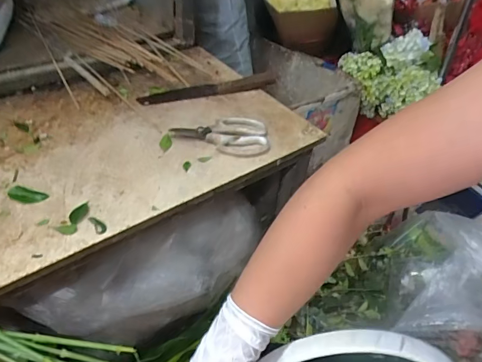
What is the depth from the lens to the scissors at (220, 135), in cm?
64.4
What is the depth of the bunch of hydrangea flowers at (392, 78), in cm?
102.3
